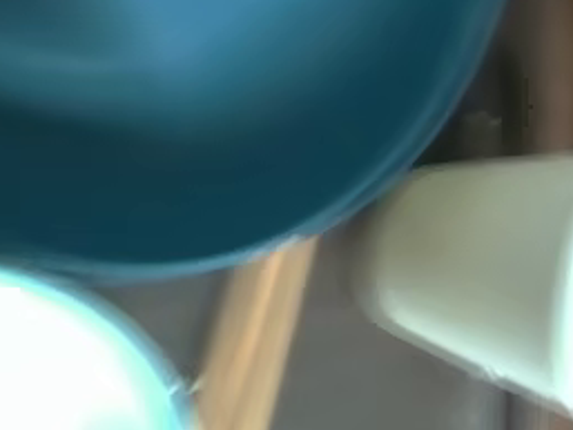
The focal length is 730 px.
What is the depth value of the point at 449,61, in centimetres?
roughly 18.9 cm
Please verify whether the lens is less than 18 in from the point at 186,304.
yes
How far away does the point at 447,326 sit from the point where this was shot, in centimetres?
roughly 21.9 cm
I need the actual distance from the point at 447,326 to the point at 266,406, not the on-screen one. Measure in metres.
roughly 0.061 m
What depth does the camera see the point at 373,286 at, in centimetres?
roughly 24.8 cm
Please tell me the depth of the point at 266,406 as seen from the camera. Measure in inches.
roughly 8.8 in
